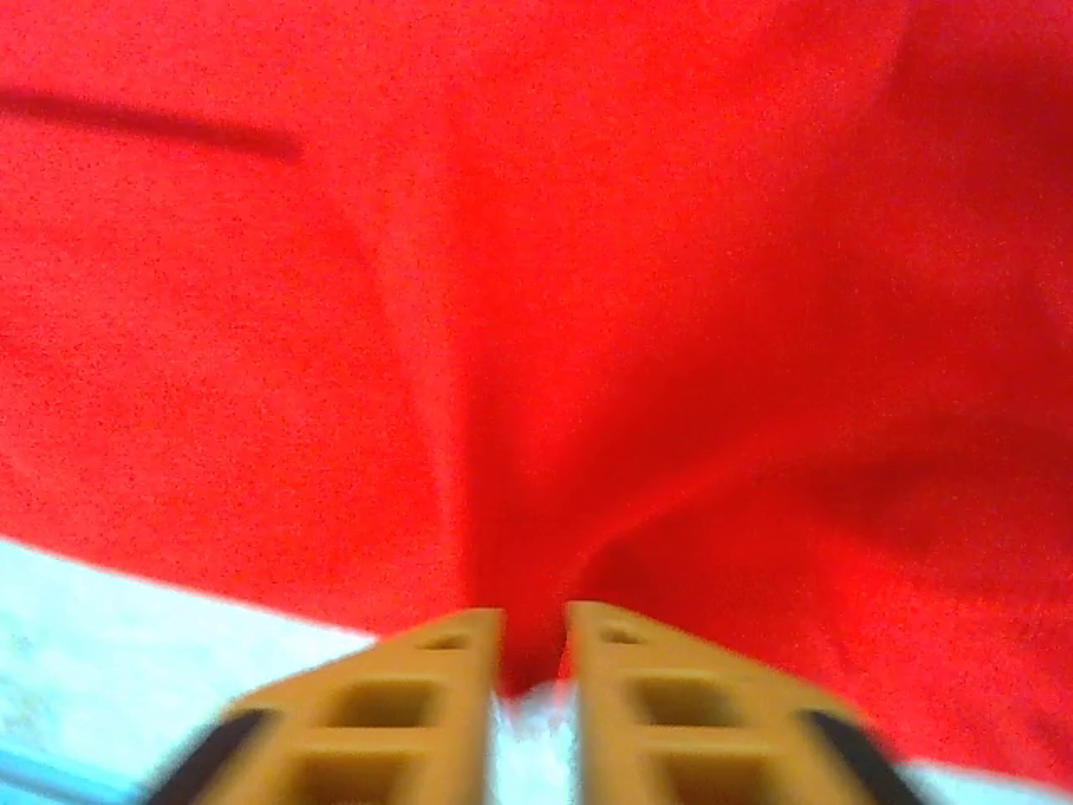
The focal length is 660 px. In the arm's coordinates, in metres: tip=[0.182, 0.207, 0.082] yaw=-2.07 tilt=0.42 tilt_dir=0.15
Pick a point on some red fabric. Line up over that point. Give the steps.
Red fabric: at (661, 309)
Spot straight below the gripper: (608, 509)
Gap right in the picture ≈ 0.011 m
Gap up in the picture ≈ 0.046 m
Picture right, in the arm's axes = (cos(yaw), sin(yaw)) = (cos(-2.07), sin(-2.07)) = (-0.479, -0.878)
Picture up, in the arm's axes = (-sin(yaw), cos(yaw)) = (0.878, -0.479)
Move = gap right · picture right + gap up · picture up = 0.011 · (-0.479, -0.878) + 0.046 · (0.878, -0.479) = (0.035, -0.032) m
Goal = tip + move = (0.182, 0.207) + (0.035, -0.032) = (0.217, 0.175) m
Distance to move = √(0.035² + (-0.032)²) = 0.047 m
Already lined up (within 0.02 m)? 0.047 ≥ 0.02, so no
